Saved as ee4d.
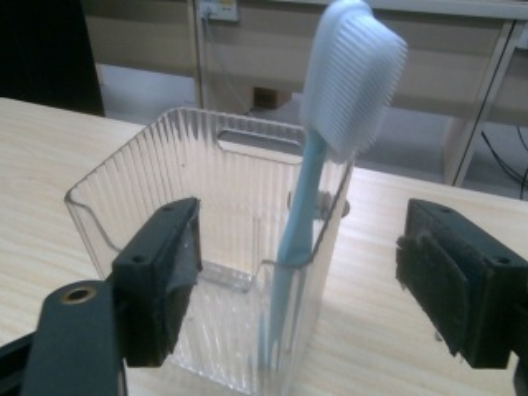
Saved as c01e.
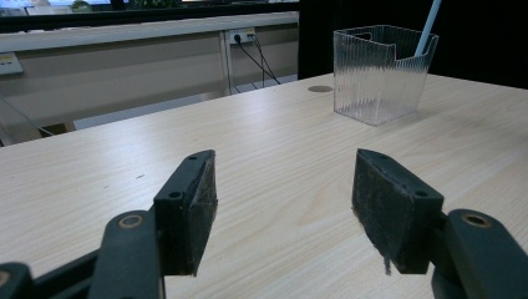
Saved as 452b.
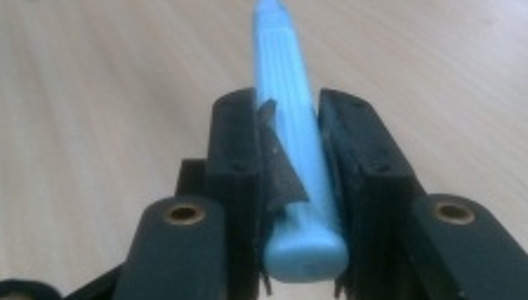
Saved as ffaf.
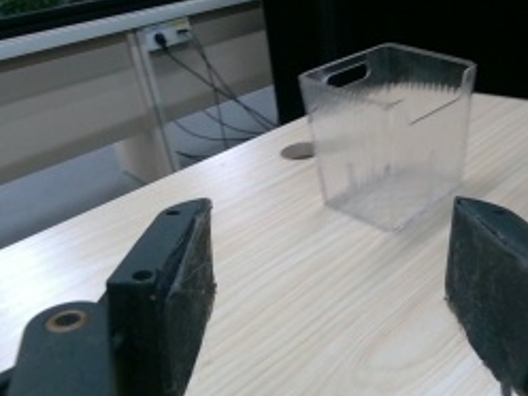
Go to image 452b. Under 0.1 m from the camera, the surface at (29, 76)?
no
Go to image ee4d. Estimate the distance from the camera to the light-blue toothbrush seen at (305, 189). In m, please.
Roughly 0.108 m from the viewpoint.
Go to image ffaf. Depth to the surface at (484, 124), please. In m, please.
Approximately 0.497 m.
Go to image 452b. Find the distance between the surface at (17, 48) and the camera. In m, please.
Roughly 0.301 m from the viewpoint.
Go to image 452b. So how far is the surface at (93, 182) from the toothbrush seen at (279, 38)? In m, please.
Approximately 0.121 m.
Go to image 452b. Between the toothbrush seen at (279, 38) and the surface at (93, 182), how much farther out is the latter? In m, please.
by 0.077 m
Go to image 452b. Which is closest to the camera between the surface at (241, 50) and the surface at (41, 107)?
The surface at (41, 107), it seems.
